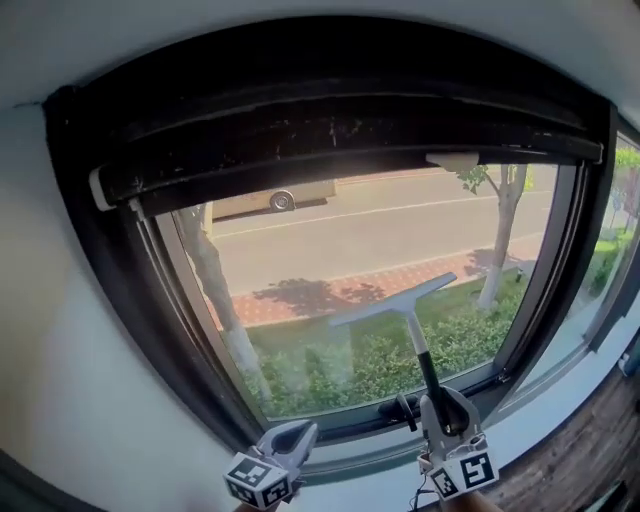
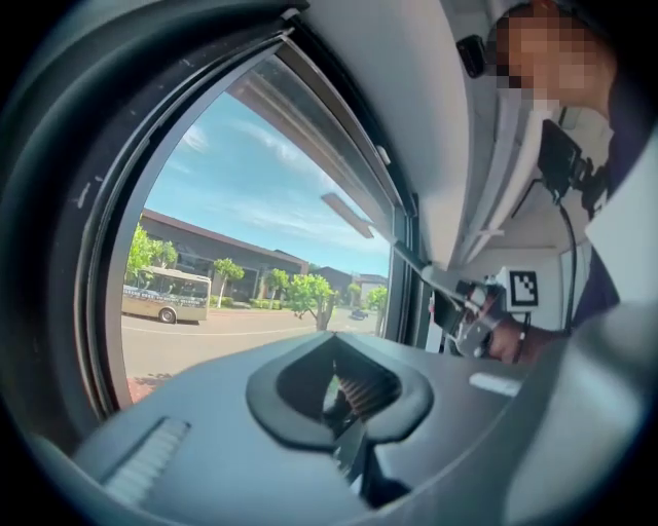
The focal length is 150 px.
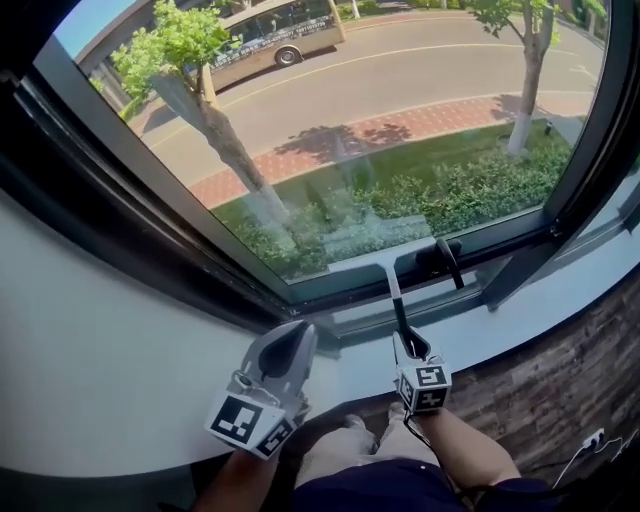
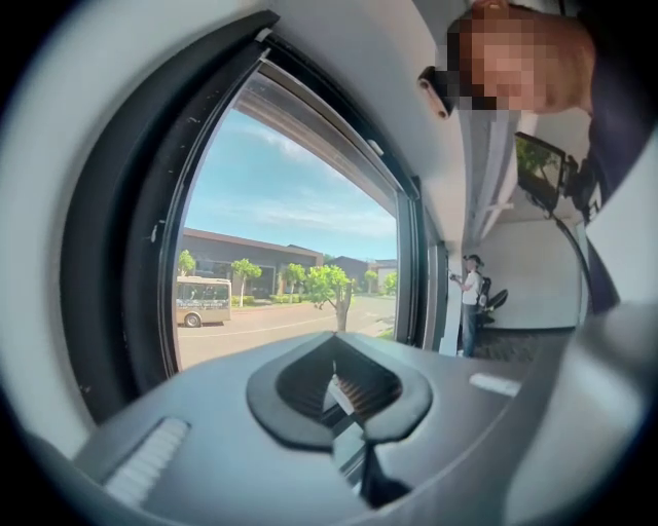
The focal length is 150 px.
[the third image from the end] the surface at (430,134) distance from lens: 0.38m.
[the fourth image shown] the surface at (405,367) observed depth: 0.06m.
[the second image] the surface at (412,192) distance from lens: 0.71m.
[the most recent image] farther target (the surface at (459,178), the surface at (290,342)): The surface at (459,178).
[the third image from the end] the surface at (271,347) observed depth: 0.08m.
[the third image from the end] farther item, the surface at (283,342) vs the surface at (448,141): The surface at (448,141).
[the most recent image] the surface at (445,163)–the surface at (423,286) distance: 0.54m.
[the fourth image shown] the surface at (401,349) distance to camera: 0.08m.
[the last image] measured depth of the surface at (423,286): 0.62m.
